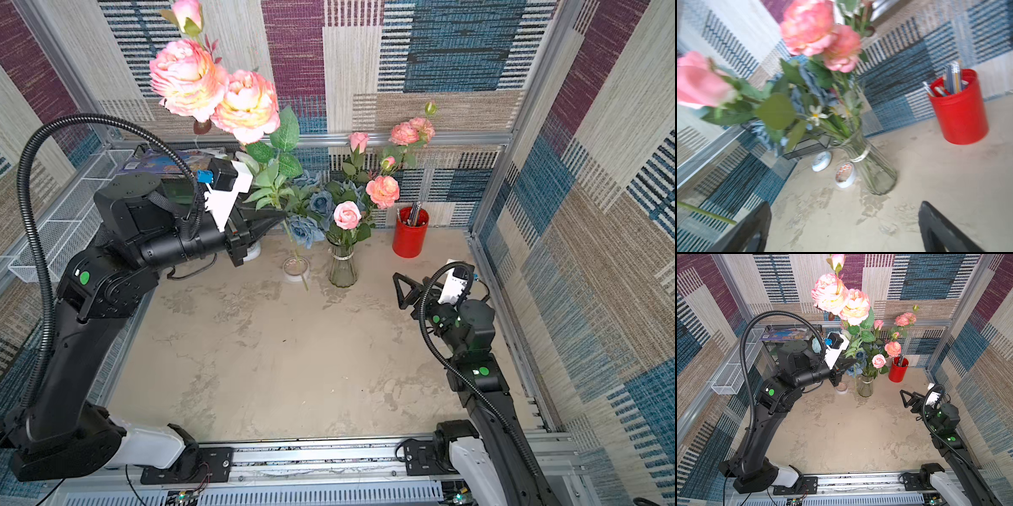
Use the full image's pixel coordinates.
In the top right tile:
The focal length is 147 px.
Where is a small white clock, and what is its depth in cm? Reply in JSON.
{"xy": [821, 160], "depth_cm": 71.9}
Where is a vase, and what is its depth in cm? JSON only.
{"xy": [871, 171], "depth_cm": 39.0}
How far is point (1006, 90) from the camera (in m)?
0.440
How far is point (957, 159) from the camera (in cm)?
38.2
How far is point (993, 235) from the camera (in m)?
0.255
